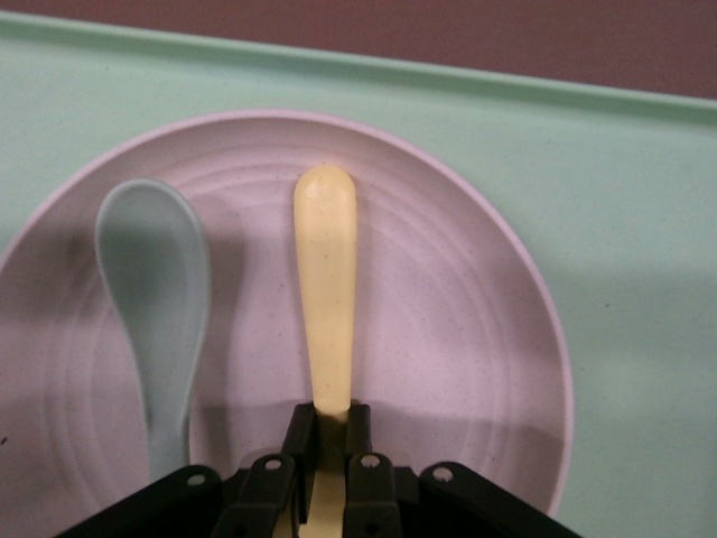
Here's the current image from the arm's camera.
distance camera the pale-yellow fork located at (328, 281)
A. 0.244 m B. 0.145 m C. 0.409 m D. 0.688 m
=> B. 0.145 m
What distance separates the round off-white plate located at (472, 337) from the camera?
A. 0.161 m B. 1.296 m C. 0.647 m D. 0.323 m
=> A. 0.161 m
Please tell me the depth of the grey-green spoon located at (156, 290) as seen from the camera.
A. 0.596 m B. 0.150 m C. 1.188 m D. 0.299 m
=> B. 0.150 m
Depth of the light-green tray located at (627, 223) from the viewer?
A. 0.357 m B. 0.074 m C. 0.163 m
=> C. 0.163 m
quick q: point (52, 393) under 0.072 m from the cam?
A. Yes B. No
=> B. No
